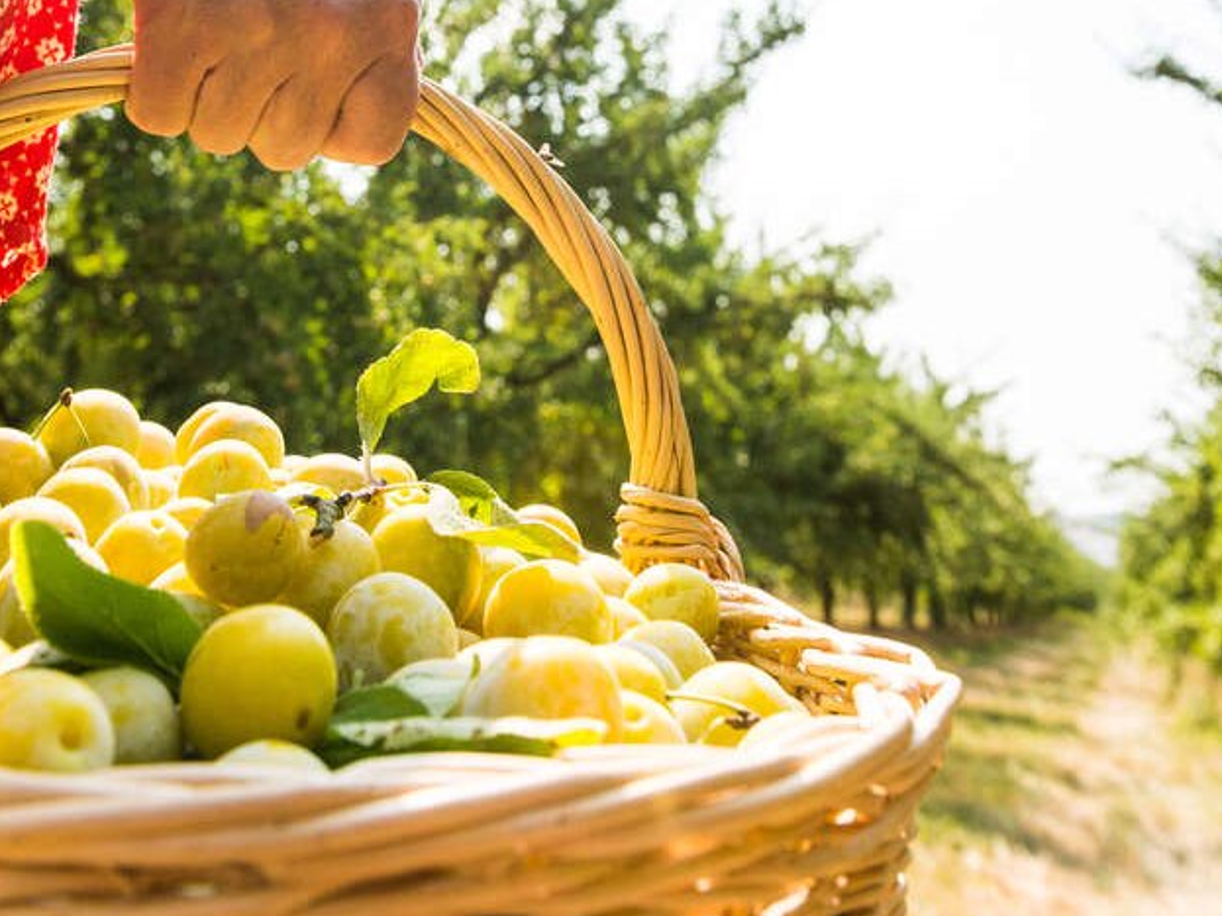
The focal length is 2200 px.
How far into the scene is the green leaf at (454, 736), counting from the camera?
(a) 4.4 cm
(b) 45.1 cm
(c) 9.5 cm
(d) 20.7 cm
b
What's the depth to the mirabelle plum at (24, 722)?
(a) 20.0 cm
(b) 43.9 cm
b
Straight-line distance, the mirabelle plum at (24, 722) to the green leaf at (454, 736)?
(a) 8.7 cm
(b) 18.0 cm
a
